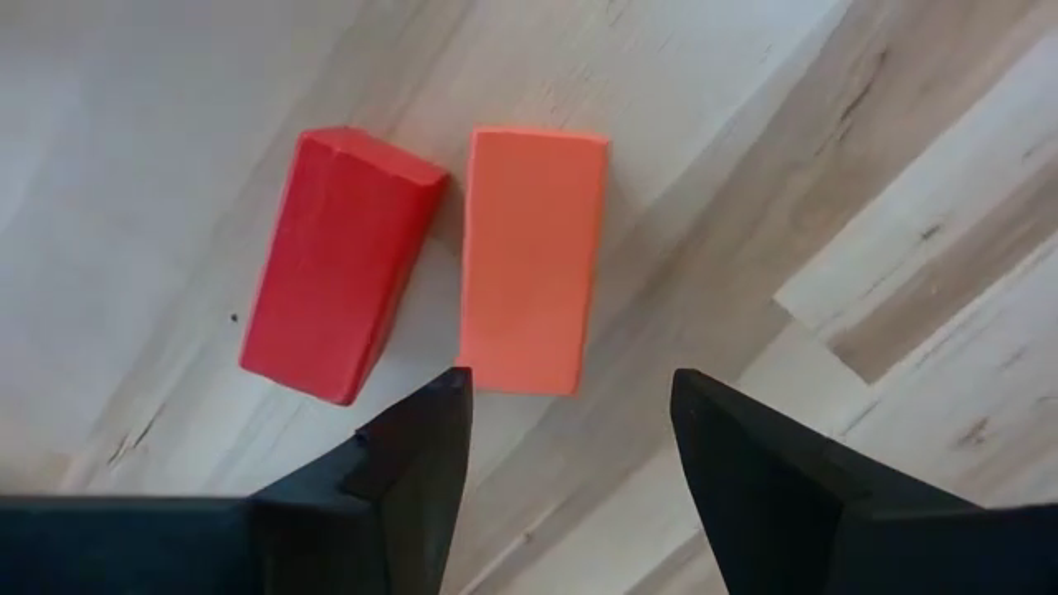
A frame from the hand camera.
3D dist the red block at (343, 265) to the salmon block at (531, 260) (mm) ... 40
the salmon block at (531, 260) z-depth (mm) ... 117
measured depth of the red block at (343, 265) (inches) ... 5
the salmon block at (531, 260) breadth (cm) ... 3
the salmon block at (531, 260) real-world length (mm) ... 59
